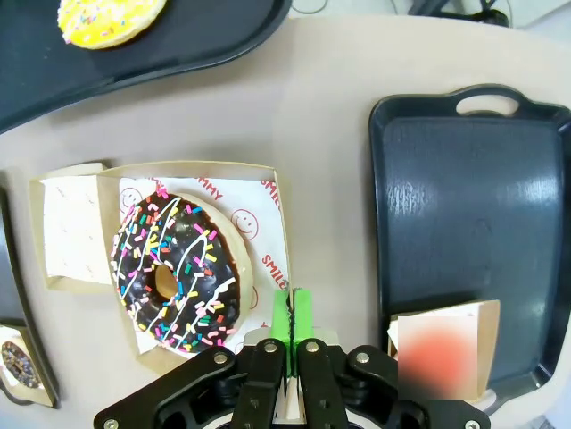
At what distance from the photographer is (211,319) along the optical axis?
151 millimetres

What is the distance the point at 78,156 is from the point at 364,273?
36.0 cm

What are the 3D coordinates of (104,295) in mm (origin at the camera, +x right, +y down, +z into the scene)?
(-229, 92, 357)

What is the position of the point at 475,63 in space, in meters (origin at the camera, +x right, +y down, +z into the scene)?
(0.215, -0.180, 0.292)

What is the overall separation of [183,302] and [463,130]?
31.4cm

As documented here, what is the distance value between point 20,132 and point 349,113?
43.6cm

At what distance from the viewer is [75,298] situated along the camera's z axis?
0.36 m

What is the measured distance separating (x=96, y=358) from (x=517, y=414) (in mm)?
662

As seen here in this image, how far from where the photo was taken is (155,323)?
15.9cm

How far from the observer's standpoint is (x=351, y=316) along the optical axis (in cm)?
34.5

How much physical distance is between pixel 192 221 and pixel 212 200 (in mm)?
15

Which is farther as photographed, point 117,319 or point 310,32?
point 117,319

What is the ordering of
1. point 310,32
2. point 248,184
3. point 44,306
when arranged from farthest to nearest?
point 44,306 → point 310,32 → point 248,184

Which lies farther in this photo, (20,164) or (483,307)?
(20,164)

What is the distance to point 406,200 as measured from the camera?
315mm

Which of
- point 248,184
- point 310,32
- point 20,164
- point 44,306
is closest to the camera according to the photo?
point 248,184

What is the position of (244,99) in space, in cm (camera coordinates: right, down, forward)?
(-4.3, -12.4, 31.3)

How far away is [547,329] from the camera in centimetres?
33.2

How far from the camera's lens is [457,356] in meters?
0.31

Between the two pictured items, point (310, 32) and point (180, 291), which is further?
point (310, 32)

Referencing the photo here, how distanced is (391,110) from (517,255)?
0.23m

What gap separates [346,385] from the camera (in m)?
0.09

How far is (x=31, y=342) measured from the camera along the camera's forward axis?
0.35 m
